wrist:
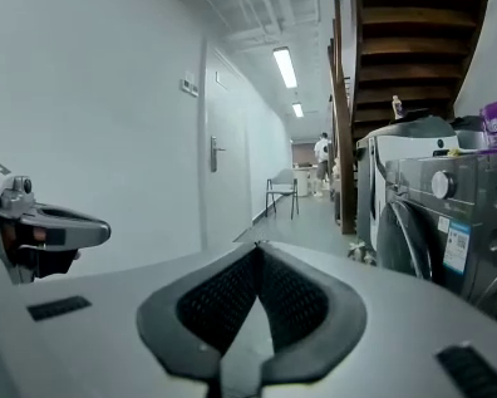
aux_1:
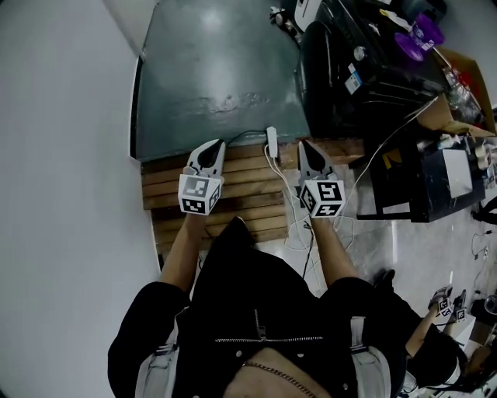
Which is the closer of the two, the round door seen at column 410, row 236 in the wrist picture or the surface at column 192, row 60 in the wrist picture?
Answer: the round door seen at column 410, row 236 in the wrist picture
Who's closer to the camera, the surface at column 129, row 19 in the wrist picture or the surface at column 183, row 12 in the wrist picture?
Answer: the surface at column 129, row 19 in the wrist picture
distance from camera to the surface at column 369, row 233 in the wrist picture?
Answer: 1.255 metres
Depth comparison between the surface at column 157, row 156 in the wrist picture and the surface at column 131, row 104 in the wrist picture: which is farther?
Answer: the surface at column 157, row 156 in the wrist picture
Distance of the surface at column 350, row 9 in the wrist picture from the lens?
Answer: 0.903 metres
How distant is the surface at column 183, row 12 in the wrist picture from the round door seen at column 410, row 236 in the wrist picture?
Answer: 1.970 metres
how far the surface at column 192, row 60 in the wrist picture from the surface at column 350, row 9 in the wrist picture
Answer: 1.409 metres
